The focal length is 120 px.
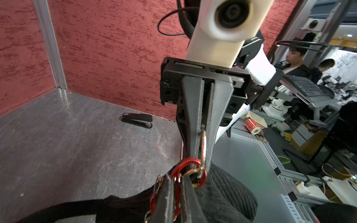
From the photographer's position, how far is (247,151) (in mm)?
708

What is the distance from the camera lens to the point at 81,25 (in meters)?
0.571

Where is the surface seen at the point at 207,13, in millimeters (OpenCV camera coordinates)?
(18, -55, 75)

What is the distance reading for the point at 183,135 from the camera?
0.140 m

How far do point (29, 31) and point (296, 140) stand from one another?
354.8cm

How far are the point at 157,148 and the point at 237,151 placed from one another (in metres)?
0.438

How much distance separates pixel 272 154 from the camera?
2.463ft

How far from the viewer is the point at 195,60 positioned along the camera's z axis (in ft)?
0.448

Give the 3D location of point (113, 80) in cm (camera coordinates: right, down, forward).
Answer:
(-35.8, -15.5, 70.2)

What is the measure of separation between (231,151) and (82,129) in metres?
0.719

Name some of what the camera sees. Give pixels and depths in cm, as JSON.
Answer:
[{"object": "black stapler", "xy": [137, 119], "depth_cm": 62.9}, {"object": "red clasp", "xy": [185, 164], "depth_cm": 9.3}]

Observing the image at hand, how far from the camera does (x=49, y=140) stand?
0.458 meters

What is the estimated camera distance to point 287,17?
504mm

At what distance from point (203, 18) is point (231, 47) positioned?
4.7 centimetres

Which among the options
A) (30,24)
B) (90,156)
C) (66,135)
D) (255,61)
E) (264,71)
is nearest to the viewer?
(255,61)

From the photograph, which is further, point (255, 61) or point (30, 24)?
point (30, 24)

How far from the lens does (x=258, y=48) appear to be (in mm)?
220

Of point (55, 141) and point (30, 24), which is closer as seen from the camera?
point (55, 141)
